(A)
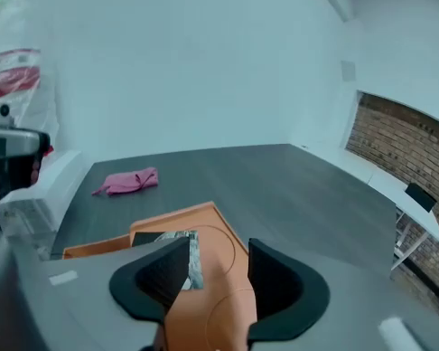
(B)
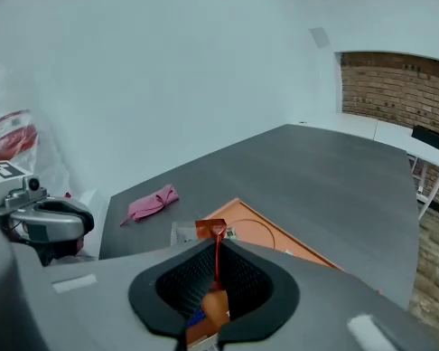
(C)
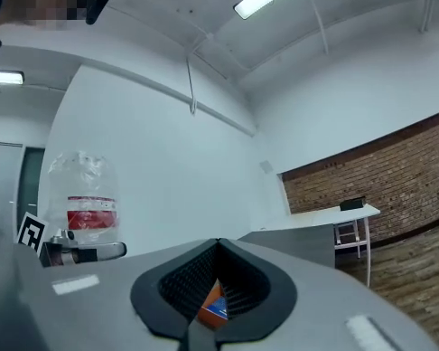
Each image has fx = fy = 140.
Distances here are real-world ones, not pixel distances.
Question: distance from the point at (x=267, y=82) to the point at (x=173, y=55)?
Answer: approx. 1.640 m

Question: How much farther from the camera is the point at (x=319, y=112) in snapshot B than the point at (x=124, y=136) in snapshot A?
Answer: 0.601 m

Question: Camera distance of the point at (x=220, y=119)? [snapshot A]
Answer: approx. 0.632 m

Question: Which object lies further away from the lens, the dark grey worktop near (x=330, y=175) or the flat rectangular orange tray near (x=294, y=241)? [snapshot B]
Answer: the dark grey worktop

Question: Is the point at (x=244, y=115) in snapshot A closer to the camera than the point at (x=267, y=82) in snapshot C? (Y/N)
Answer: Y

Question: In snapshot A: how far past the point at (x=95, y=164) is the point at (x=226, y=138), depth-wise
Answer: approx. 0.246 m

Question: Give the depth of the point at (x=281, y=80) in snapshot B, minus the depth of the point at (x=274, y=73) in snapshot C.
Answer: -1.106 m

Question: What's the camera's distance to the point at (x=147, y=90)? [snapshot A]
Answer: approx. 0.436 m

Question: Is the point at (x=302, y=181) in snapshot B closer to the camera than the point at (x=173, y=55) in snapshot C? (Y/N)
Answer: Y

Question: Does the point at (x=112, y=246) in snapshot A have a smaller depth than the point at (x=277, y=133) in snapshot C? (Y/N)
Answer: Y

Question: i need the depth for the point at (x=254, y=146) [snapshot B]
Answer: approx. 0.657 m

